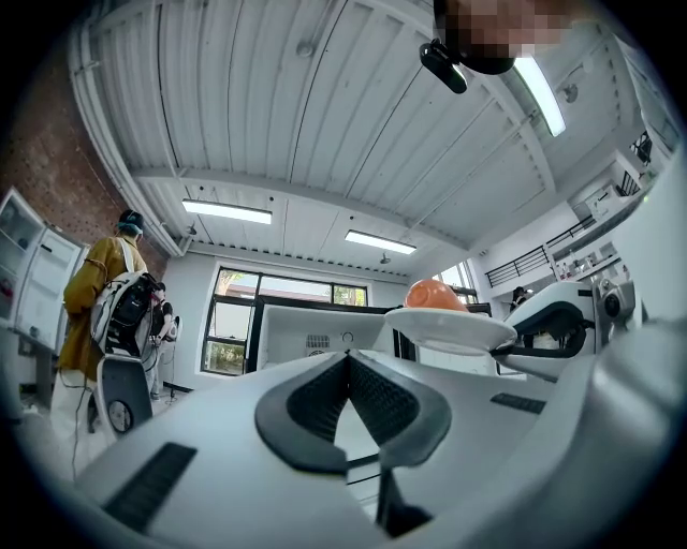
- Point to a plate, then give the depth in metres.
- column 451, row 327, 0.09 metres
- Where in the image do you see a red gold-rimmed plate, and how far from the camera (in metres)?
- I can't answer that: there isn't a red gold-rimmed plate in the photo.
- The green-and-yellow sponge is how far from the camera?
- I can't tell, because I don't see any green-and-yellow sponge.
